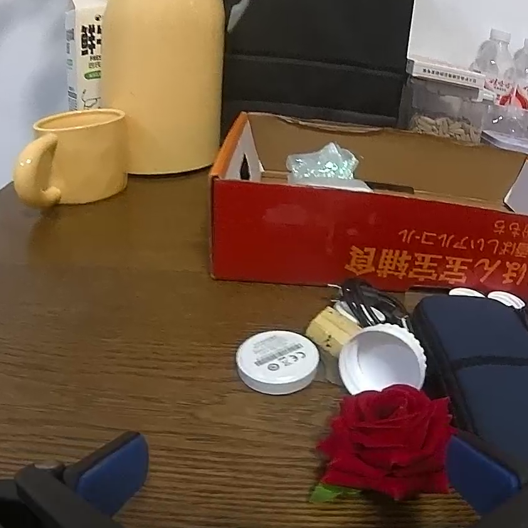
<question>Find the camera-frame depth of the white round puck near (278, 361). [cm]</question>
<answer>23.1cm.</answer>
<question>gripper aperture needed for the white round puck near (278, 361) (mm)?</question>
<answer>41mm.</answer>
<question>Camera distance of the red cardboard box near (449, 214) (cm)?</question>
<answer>27.7cm.</answer>
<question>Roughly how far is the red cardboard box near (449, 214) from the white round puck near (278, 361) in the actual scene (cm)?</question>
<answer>14.3cm.</answer>
